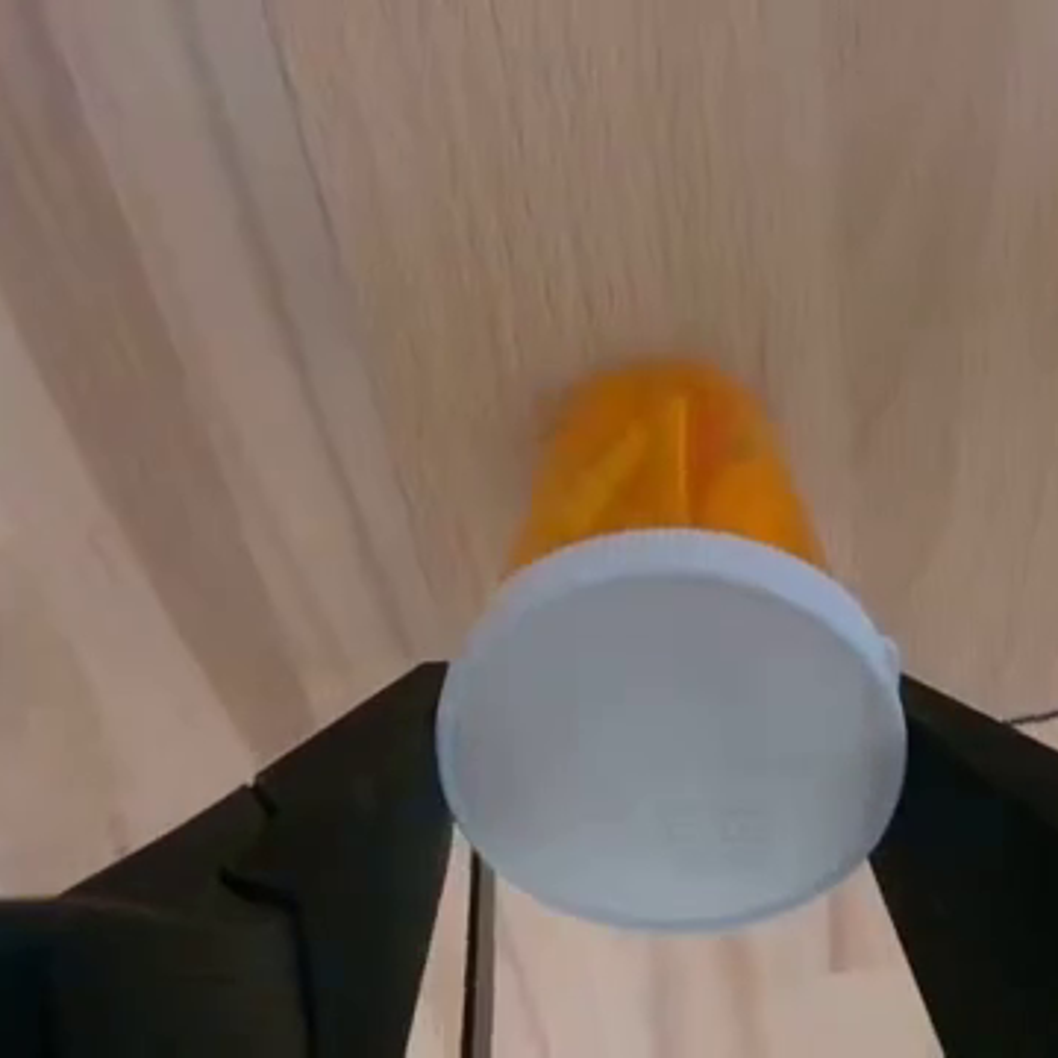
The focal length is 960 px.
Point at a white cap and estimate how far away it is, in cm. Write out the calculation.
Location: (674, 721)
Edge pixels: (439, 730), (903, 730)
Apparent size = 903 - 439 = 464 px
True size ≈ 4.2 cm
Depth = focal length · true size / apparent size = 960 · 4.2 / 464 = 8.7 cm
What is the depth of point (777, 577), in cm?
8.4
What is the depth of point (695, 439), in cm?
13.1
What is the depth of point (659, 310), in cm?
14.3
